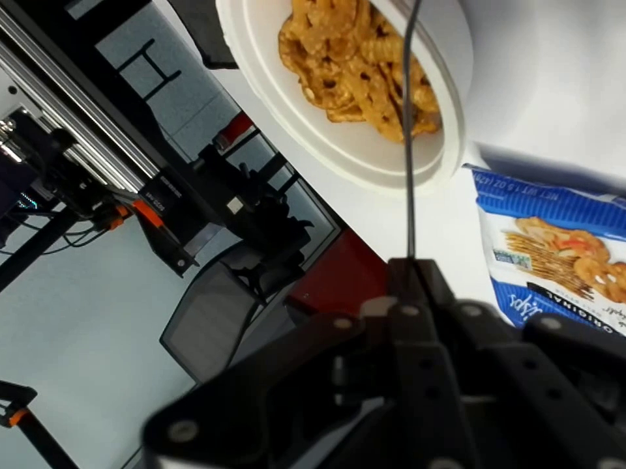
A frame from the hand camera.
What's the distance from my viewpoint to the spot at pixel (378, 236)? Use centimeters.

51.3 centimeters.

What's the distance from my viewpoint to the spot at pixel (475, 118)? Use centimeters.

27.6 centimeters.

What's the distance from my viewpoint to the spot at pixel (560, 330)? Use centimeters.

11.4 centimeters.

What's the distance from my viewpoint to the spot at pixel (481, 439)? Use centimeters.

8.4 centimeters.

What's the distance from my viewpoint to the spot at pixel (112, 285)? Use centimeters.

243.2 centimeters.

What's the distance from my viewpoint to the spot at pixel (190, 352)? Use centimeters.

202.7 centimeters.

